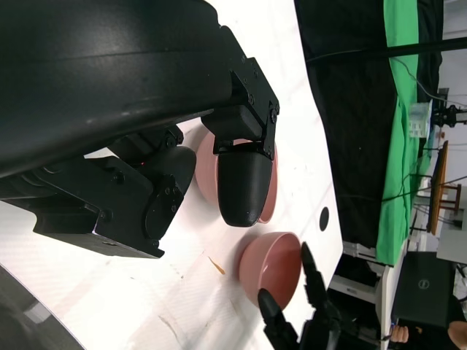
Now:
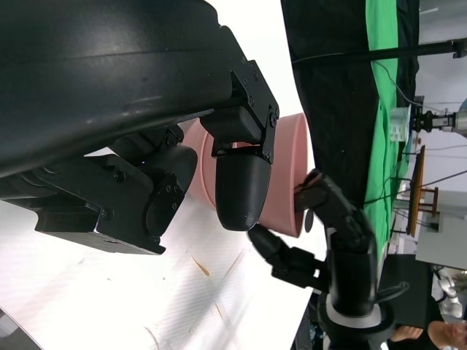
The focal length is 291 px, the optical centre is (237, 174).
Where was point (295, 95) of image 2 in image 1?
[309, 92]
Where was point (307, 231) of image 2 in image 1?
[322, 229]
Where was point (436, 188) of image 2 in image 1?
[459, 185]
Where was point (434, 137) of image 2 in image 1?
[458, 132]
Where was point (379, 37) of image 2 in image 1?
[397, 33]
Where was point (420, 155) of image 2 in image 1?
[443, 151]
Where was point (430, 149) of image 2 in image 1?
[453, 145]
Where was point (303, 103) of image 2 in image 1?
[318, 100]
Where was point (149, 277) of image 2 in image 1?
[168, 275]
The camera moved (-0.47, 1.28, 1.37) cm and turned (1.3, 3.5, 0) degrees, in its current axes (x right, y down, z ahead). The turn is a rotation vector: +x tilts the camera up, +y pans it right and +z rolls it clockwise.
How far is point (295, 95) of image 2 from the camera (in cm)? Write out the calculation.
Match in image 1: (309, 92)
Lens distortion: small
With the camera's turn undone = (309, 92) rotated by (-1.3, -3.5, 0) degrees = (290, 100)
Parallax in x = 290 − 295 = -5 px, too small to triangulate
Depth ≈ 56.3 cm
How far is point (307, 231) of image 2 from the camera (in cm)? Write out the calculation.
Match in image 1: (322, 229)
Lens distortion: small
With the camera's turn undone = (322, 229) rotated by (-1.3, -3.5, 0) degrees = (303, 235)
Parallax in x = 303 − 307 = -4 px, too small to triangulate
Depth ≈ 70.5 cm
